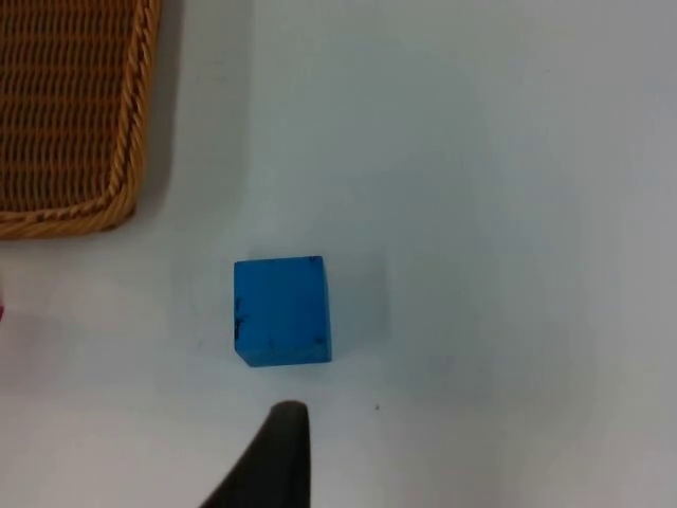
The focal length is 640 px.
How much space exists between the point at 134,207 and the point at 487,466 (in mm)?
266

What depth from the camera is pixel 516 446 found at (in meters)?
0.361

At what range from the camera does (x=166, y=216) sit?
0.419 metres

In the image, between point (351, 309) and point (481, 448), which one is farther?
point (351, 309)

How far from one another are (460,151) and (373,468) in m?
0.208

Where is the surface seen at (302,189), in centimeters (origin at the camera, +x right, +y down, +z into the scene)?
(-2.3, -5.4, 42.1)

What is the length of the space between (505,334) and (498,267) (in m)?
0.043

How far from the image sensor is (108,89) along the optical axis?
0.437 metres

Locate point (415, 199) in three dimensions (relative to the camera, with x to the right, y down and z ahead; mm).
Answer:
(50, -47, 415)

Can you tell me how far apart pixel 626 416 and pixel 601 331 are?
49 millimetres

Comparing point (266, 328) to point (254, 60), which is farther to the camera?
point (254, 60)

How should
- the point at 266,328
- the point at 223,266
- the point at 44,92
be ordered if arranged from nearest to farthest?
1. the point at 266,328
2. the point at 223,266
3. the point at 44,92

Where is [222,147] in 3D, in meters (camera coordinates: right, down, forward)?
(-0.077, -0.084, 0.435)

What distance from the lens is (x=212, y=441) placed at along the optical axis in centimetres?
37.0

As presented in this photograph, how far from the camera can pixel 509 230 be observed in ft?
1.328

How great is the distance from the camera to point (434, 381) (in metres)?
0.376

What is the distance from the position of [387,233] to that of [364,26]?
0.525 ft

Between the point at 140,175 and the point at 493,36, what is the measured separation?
26.1 centimetres

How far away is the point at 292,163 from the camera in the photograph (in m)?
0.428

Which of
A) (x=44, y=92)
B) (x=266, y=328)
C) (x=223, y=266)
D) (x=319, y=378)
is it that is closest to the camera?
(x=266, y=328)

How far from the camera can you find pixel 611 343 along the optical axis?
0.378 metres

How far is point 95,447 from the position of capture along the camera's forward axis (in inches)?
14.67

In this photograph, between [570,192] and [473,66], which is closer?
[570,192]
